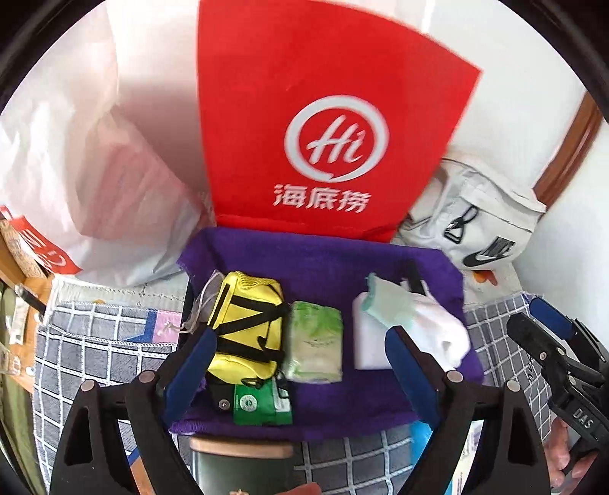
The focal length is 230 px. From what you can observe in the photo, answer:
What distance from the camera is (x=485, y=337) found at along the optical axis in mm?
272

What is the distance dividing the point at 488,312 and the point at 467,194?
0.213 metres

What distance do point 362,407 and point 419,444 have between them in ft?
0.273

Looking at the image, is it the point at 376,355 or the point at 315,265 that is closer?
the point at 376,355

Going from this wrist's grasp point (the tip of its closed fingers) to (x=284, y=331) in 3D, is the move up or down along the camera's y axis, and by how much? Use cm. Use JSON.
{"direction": "down", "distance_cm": 2.6}

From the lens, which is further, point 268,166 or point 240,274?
point 240,274

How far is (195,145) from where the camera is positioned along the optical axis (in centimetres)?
25.2

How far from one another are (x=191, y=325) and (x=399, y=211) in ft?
0.832

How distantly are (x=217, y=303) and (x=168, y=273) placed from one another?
0.079 metres

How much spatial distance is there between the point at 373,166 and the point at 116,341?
32.4 centimetres

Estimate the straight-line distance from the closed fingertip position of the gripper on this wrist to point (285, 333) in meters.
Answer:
0.080

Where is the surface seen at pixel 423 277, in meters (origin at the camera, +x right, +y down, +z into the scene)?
(0.168, 0.018, 0.288)

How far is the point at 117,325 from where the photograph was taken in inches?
7.85

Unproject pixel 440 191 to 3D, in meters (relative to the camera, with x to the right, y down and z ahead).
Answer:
(0.184, -0.096, 0.257)

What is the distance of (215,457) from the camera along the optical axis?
117mm

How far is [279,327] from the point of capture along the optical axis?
0.204 meters

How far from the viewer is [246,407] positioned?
7.30 inches

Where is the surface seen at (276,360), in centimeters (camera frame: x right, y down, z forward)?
(-2.1, 8.1, 18.7)

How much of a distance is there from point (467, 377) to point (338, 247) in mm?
236

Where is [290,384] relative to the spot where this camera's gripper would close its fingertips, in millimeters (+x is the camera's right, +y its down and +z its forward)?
(-9, 81, 76)

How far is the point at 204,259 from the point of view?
232 mm

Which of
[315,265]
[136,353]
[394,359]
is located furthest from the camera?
[315,265]

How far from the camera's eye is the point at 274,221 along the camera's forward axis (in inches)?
10.04

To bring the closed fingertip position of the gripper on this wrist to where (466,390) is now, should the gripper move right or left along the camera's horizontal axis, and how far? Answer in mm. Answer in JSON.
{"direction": "right", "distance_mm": 58}

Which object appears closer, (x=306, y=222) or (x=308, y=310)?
(x=308, y=310)

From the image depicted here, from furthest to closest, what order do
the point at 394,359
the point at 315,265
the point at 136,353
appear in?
the point at 315,265 → the point at 136,353 → the point at 394,359

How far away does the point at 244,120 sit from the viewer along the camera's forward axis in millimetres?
153
